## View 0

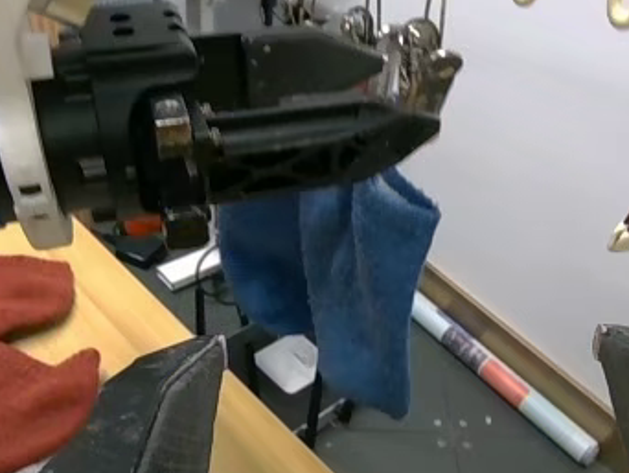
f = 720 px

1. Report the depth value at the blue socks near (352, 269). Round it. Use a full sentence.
In camera coordinates, the blue socks near (352, 269) have a depth of 31 cm.
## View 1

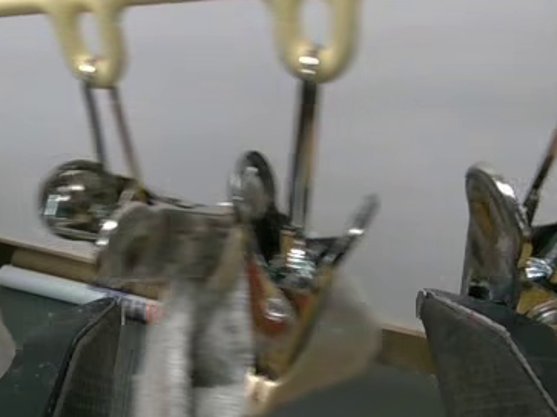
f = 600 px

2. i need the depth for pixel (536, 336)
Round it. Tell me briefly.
The camera sees pixel (536, 336) at a depth of 8 cm.
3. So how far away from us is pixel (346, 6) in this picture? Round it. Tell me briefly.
From the lens, pixel (346, 6) is about 13 cm away.
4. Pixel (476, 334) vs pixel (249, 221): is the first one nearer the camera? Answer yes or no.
yes
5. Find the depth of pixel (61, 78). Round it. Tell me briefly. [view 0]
The photo places pixel (61, 78) at a depth of 19 cm.
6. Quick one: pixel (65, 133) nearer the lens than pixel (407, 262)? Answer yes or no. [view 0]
yes
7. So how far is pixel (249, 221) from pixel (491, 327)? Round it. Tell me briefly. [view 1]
From pixel (249, 221) to pixel (491, 327) it is 8 cm.
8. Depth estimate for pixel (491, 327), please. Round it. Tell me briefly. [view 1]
Pixel (491, 327) sits 9 cm from the camera.
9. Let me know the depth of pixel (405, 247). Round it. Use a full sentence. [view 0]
Relative to the camera, pixel (405, 247) sits at a depth of 28 cm.
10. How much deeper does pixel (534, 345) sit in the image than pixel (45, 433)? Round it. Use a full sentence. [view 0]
The depth offset of pixel (534, 345) relative to pixel (45, 433) is 83 cm.
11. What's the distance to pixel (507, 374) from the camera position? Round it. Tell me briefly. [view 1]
Pixel (507, 374) appears at a camera distance of 8 cm.
